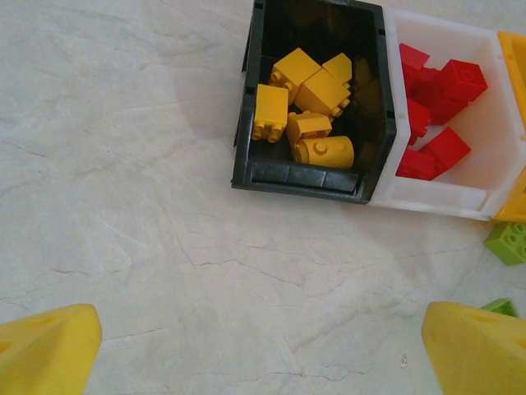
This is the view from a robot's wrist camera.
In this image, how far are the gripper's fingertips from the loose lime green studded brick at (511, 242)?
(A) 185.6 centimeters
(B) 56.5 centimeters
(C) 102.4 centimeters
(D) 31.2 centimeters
D
